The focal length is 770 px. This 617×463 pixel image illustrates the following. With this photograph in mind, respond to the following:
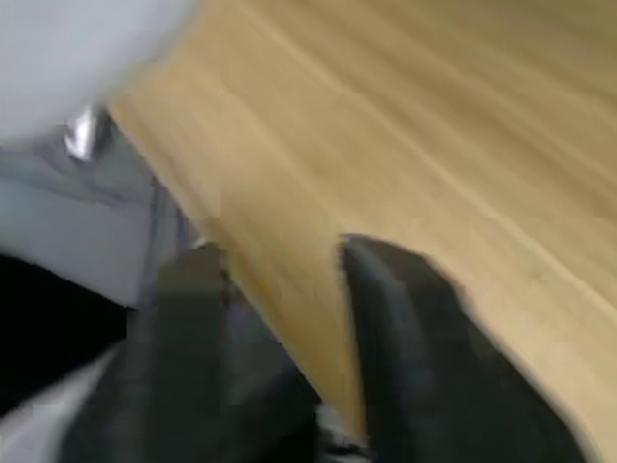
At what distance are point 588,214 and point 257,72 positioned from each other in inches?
6.64

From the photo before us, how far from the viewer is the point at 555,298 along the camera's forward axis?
0.839 feet

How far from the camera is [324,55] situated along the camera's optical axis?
1.091 ft

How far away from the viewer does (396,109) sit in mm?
305

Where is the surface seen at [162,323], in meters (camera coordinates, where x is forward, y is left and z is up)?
(0.075, 0.015, -0.009)

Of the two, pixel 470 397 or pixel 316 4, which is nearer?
pixel 470 397

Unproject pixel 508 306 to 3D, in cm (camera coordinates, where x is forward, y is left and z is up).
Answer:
(26.5, -6.6, -2.5)

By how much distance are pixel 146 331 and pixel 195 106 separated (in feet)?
1.052

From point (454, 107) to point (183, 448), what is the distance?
24.0cm

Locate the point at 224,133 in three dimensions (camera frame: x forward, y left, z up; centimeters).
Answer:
(36.7, 4.1, 4.8)

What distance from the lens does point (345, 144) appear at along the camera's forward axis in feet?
1.047

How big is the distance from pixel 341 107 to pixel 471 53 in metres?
0.061

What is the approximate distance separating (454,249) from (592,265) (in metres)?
0.048

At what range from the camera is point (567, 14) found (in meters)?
0.265

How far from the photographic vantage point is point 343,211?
31.5cm

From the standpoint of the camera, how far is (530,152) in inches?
10.51

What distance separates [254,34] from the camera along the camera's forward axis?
0.363m

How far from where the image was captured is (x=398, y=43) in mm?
308
